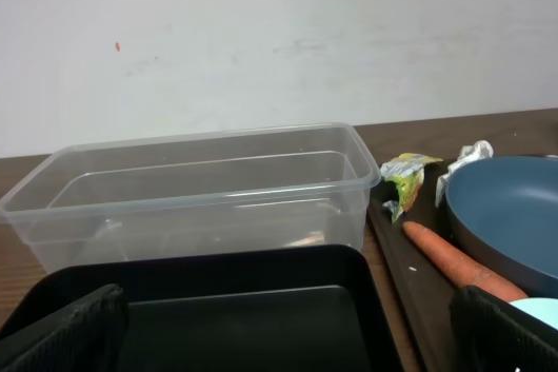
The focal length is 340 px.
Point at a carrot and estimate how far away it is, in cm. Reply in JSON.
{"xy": [465, 272], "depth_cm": 28.4}
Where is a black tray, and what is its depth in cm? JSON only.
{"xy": [266, 310], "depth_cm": 28.6}
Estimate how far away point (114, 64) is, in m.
0.54
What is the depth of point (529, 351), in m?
0.07
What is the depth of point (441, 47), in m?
0.57
